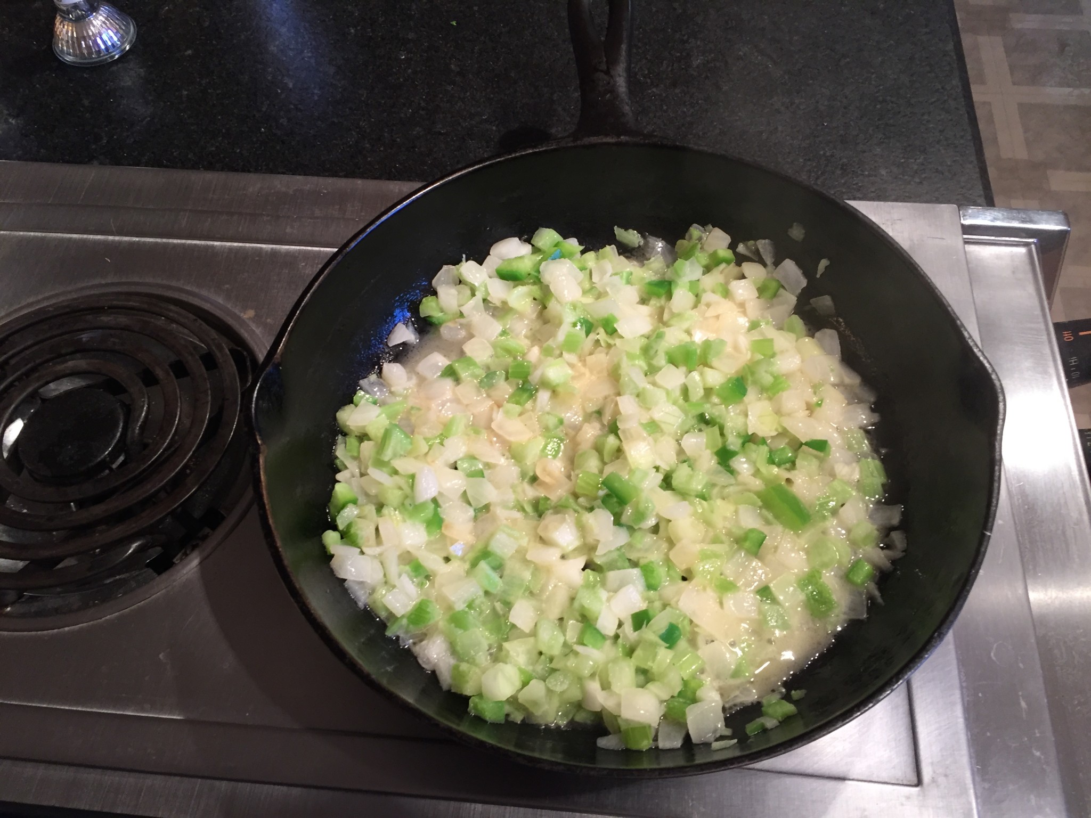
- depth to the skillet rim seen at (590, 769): 33.0 cm
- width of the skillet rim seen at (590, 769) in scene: 30.0 cm
